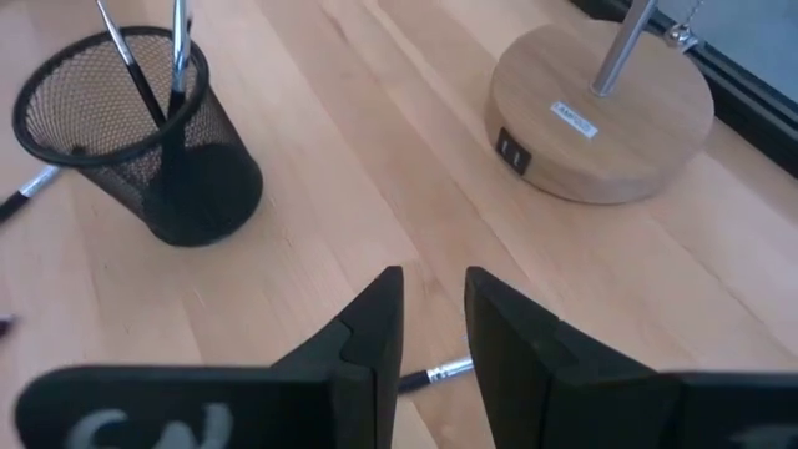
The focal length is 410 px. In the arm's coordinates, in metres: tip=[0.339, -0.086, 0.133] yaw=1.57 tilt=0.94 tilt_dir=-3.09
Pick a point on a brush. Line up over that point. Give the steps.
Brush: at (429, 373)
Spot straight below the gripper: (435, 392)
Offset right in the picture ≈ -0.002 m
Offset up in the picture ≈ 0.010 m
Picture right, in the arm's axes = (cos(yaw), sin(yaw)) = (cos(1.57), sin(1.57)) = (0.001, 1.000)
Picture up, in the arm's axes = (-sin(yaw), cos(yaw)) = (-1.000, 0.001)
Move = offset right × picture right + offset up × picture up = -0.002 × (0.001, 1.000) + 0.010 × (-1.000, 0.001) = (-0.010, -0.002) m
New position = tip + move = (0.339, -0.086) + (-0.010, -0.002) = (0.329, -0.088) m
Length of the move = √((-0.010)² + (-0.002)²) = 0.010 m
Lined up to begin with (within 0.02 m)? 0.010 < 0.02, so yes
